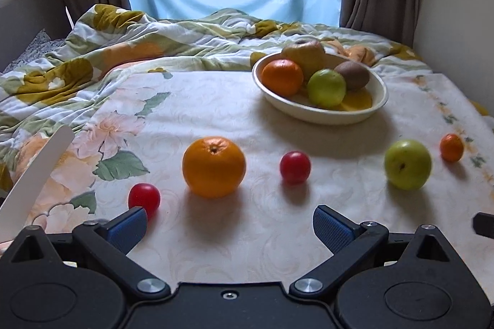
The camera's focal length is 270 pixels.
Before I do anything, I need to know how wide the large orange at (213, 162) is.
About 5.5 cm
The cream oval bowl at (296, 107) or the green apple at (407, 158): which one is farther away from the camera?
The cream oval bowl
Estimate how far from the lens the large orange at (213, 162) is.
About 22.2 cm
